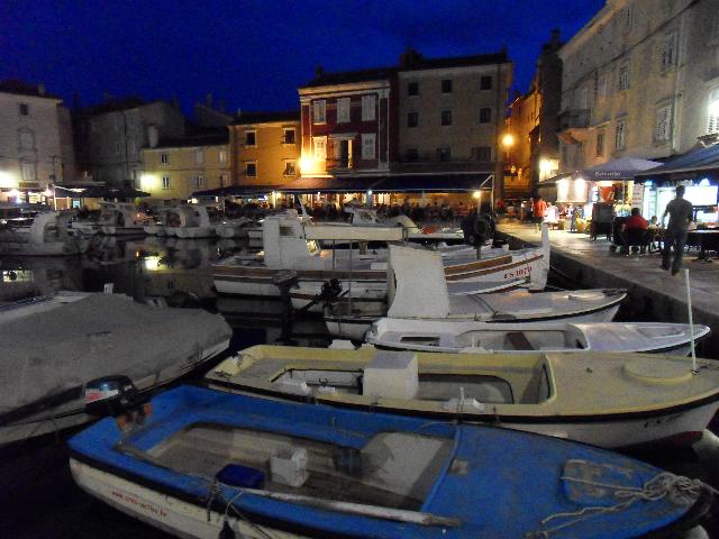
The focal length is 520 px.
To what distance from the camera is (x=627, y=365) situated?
6094 millimetres

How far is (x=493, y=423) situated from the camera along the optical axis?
5.41 m

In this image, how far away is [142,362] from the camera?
7312mm

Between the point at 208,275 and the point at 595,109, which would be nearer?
the point at 208,275

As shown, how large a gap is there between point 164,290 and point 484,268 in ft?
39.5

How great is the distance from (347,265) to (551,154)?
32192 mm

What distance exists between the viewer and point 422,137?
4269 cm

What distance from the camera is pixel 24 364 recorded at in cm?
640

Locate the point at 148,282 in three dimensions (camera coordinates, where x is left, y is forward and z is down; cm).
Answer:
(860, 2103, 53)

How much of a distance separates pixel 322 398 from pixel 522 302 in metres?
5.98

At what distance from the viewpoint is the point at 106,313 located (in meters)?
8.02

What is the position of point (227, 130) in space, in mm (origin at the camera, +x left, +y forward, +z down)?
(14772, 57656, -15527)

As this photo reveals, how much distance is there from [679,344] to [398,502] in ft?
17.1

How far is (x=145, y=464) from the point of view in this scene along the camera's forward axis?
4.48 metres

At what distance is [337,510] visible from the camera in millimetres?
3717

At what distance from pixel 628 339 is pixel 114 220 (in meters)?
39.3

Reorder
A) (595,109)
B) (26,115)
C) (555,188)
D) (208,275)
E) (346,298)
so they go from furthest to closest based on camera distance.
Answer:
1. (26,115)
2. (555,188)
3. (595,109)
4. (208,275)
5. (346,298)

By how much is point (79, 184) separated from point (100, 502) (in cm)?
5182

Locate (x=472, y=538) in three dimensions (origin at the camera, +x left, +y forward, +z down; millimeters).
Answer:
(-749, 3420, 1786)

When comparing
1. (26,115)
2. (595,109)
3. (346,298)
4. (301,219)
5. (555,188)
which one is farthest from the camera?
(26,115)

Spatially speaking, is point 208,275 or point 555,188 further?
point 555,188

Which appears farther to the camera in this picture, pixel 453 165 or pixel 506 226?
pixel 453 165

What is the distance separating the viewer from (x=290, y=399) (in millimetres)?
5996
